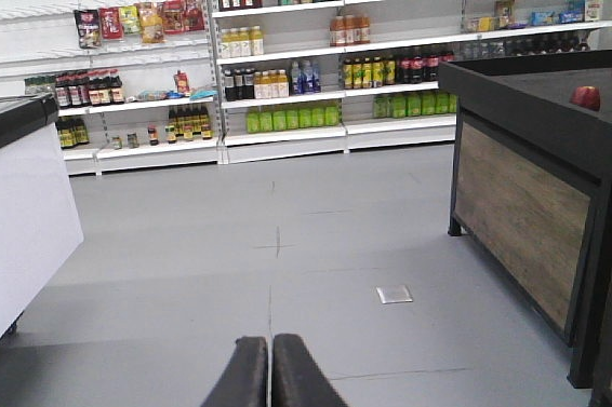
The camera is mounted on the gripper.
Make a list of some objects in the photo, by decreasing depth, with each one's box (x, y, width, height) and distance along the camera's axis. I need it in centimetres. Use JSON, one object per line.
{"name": "green bottle", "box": [247, 109, 14, 25], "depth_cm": 408.2}
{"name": "green bottle", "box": [258, 108, 16, 24], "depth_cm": 407.8}
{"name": "green bottle", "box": [272, 107, 16, 25], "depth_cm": 404.3}
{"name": "green bottle", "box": [285, 105, 15, 25], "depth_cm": 404.1}
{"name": "green bottle", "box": [391, 93, 16, 26], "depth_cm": 403.4}
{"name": "white store shelf", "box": [96, 137, 121, 24], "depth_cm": 402.8}
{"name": "green bottle", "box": [407, 92, 15, 25], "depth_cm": 402.8}
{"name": "red snack bag", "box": [98, 8, 25, 32], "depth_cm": 398.2}
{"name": "white store shelf", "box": [224, 125, 122, 22], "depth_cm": 396.5}
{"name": "white store shelf", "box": [222, 91, 123, 18], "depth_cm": 388.4}
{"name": "white store shelf", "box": [216, 46, 129, 20], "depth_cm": 380.1}
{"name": "silver square plate", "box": [376, 285, 37, 19], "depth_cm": 203.2}
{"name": "black wooden counter", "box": [439, 51, 173, 337], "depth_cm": 162.5}
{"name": "red apple", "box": [570, 86, 30, 25], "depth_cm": 140.6}

